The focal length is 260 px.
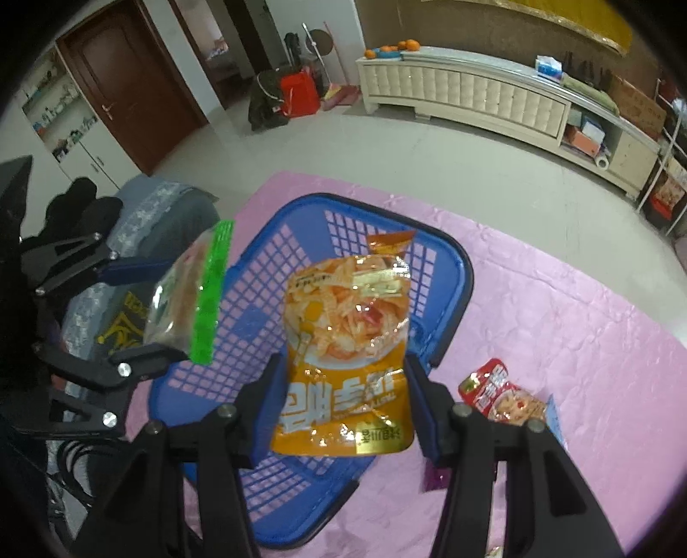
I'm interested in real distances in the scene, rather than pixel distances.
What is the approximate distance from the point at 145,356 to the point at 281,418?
0.082 m

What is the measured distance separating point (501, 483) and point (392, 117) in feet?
5.272

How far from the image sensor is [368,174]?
1.057m

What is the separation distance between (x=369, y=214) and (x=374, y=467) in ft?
0.765

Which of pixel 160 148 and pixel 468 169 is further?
pixel 160 148

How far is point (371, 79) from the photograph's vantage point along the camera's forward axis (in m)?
1.098

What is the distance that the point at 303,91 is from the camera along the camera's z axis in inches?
52.41

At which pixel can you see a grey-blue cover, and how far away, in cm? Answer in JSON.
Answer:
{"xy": [162, 206], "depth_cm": 56.1}

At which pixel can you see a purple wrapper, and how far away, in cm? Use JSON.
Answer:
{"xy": [433, 479], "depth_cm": 19.2}

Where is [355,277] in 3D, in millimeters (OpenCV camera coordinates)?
(5, -7, 132)

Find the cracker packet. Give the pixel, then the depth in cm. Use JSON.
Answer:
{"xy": [193, 301], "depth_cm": 11.3}

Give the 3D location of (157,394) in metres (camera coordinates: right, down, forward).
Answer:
(-0.161, 0.088, 0.172)

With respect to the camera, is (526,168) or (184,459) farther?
(526,168)

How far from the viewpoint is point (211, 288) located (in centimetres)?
11.6

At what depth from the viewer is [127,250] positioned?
50.3cm

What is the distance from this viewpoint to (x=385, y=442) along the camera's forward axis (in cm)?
10.7

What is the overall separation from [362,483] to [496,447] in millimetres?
202

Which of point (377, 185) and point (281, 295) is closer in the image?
point (281, 295)

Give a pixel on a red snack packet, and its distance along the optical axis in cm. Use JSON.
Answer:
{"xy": [502, 393], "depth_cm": 21.0}

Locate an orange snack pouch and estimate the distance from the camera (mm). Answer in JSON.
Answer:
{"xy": [343, 344], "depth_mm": 121}

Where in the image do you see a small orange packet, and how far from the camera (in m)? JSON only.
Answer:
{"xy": [390, 242], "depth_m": 0.181}

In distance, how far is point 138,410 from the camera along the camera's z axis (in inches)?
11.50

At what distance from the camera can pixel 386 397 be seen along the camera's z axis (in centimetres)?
11.6
